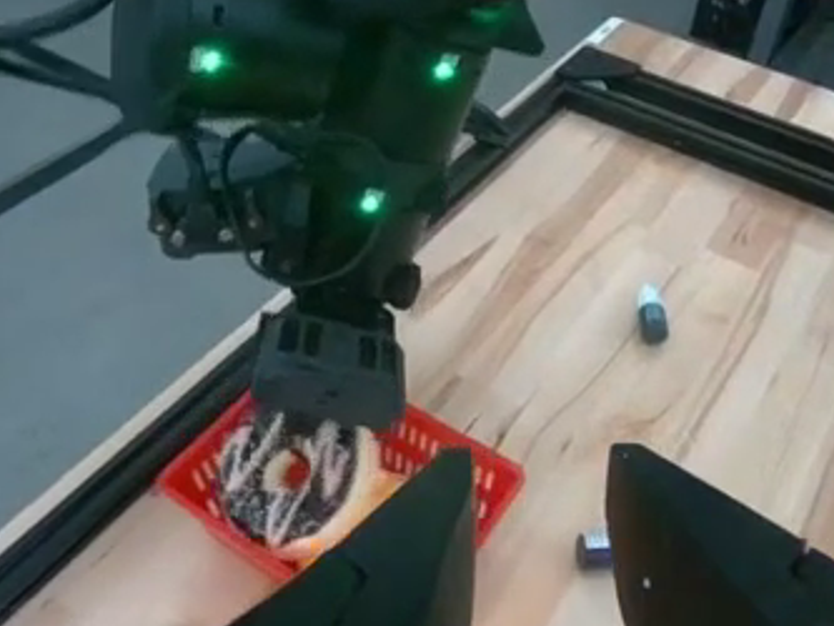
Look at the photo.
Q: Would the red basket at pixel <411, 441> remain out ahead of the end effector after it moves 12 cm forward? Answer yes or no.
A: Yes
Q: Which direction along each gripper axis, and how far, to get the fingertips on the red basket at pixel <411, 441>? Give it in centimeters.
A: Left 4.6 cm / down 15.1 cm / forward 30.1 cm
